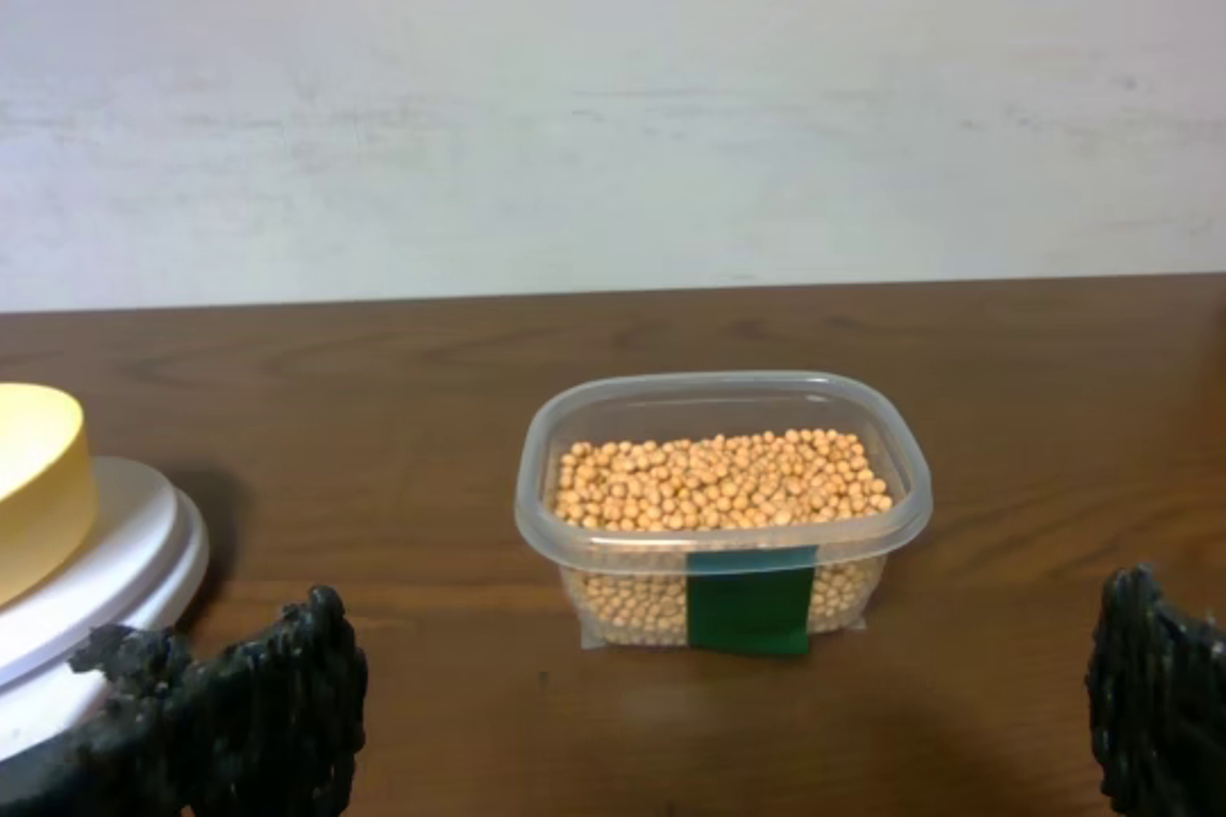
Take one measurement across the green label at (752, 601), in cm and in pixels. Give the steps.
True size ≈ 4.6 cm
Edges: (689, 601), (809, 601)
Apparent size = 809 - 689 = 120 px
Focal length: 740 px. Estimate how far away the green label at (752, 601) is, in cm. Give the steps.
Depth = focal length × true size / apparent size = 740 × 4.6 / 120 = 28.4 cm
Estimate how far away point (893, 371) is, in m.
0.50
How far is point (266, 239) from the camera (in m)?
0.56
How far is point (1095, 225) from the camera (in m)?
0.62
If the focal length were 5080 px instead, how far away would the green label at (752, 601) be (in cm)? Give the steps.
Depth = focal length × true size / apparent size = 5080 × 4.6 / 120 = 194.7 cm
